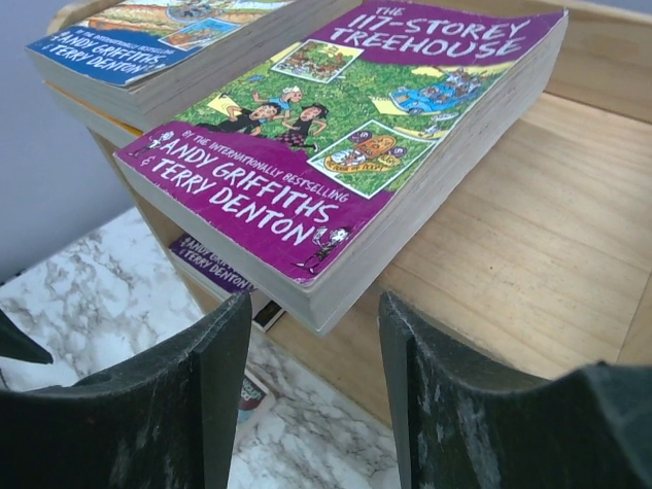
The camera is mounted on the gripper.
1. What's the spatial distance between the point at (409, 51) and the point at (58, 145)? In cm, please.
71.8 centimetres
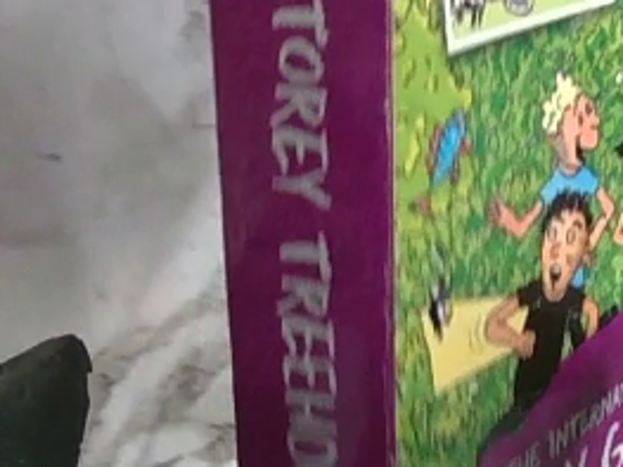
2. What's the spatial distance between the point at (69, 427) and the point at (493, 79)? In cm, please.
8.2 centimetres
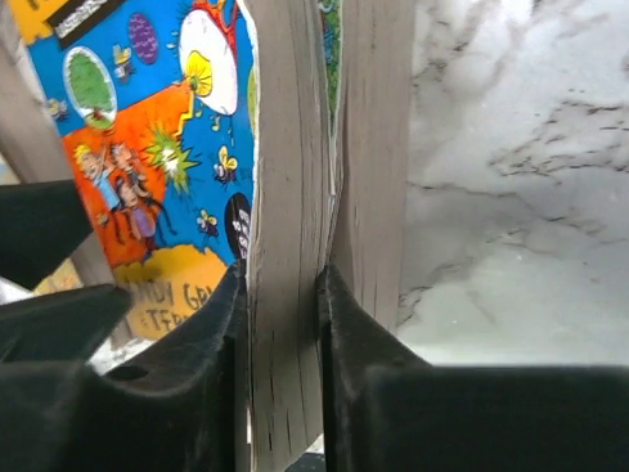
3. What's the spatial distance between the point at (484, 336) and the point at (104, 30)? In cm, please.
15.6 centimetres
